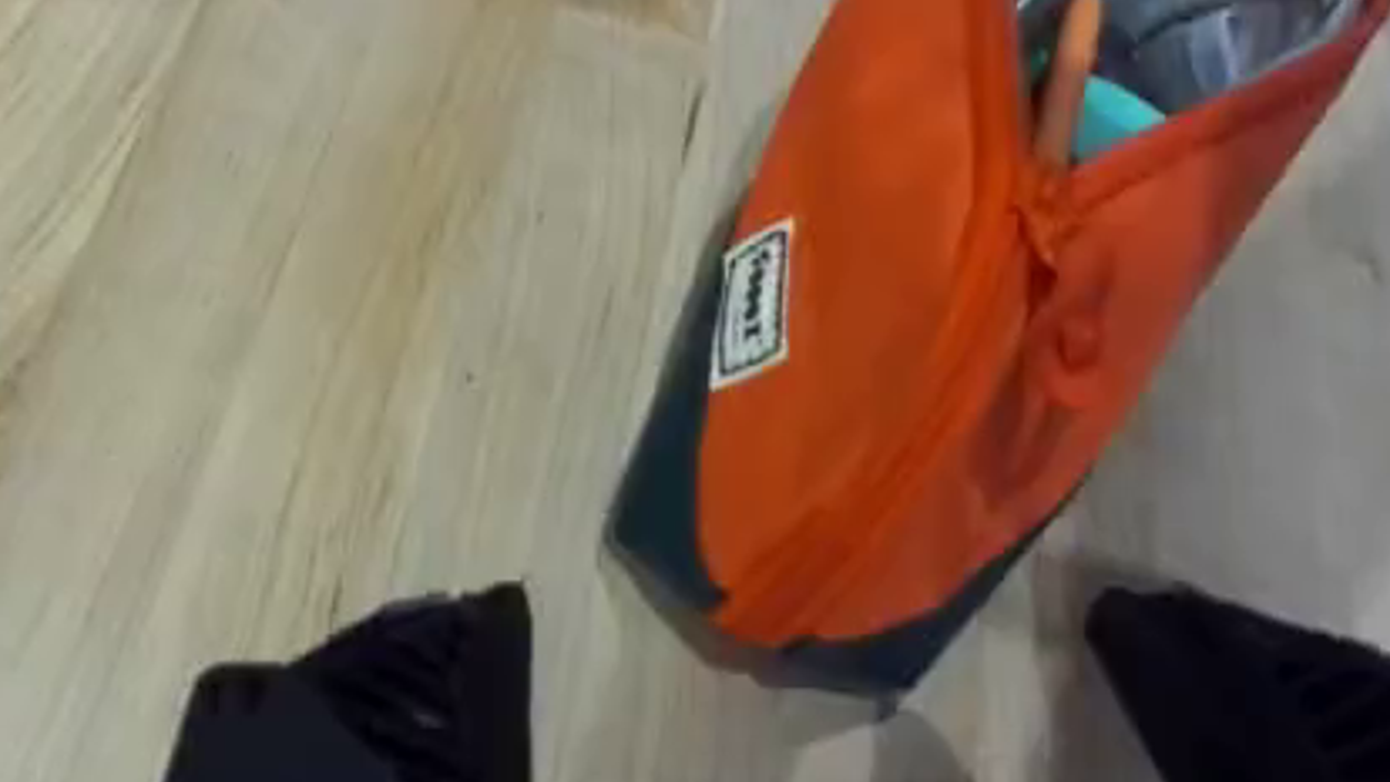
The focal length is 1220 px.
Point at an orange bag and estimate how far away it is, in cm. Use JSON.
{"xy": [961, 283], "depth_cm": 21.4}
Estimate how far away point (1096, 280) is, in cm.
21.6
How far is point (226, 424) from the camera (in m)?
0.278
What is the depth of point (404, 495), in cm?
27.7
